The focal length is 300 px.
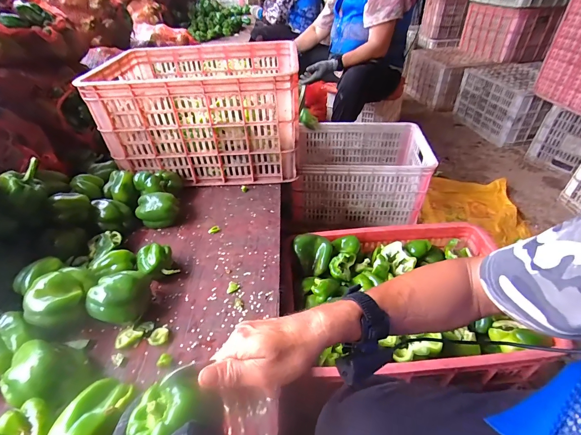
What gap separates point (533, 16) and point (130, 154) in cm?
202.9

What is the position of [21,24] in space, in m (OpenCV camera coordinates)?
(-0.730, -0.524, 0.826)

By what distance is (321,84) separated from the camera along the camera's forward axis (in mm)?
1576

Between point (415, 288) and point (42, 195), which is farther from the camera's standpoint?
point (42, 195)

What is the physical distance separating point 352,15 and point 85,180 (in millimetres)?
1299

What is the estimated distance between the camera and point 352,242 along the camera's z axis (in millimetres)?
728

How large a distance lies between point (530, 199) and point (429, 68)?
1016mm

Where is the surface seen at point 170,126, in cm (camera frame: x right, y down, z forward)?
(-29.0, -22.1, 73.4)

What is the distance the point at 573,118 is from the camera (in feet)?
4.031

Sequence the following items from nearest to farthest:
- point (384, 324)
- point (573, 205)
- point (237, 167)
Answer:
point (384, 324), point (237, 167), point (573, 205)

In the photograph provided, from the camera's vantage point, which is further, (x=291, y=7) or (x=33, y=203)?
(x=291, y=7)

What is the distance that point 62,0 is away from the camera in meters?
1.188

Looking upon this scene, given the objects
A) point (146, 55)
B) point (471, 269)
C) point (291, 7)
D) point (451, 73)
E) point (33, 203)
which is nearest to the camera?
point (471, 269)

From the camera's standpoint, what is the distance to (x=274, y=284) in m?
0.589

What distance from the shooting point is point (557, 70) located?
1243 mm

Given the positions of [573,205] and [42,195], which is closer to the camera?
[42,195]

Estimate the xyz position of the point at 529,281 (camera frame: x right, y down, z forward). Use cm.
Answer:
(24.4, 6.5, 31.0)

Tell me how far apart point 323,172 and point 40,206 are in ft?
2.452

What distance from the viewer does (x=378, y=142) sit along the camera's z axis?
126.5 cm

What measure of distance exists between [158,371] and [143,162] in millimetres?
533

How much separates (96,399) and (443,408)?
426 millimetres

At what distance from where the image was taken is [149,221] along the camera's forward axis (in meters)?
0.695

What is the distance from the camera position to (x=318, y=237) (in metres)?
0.718
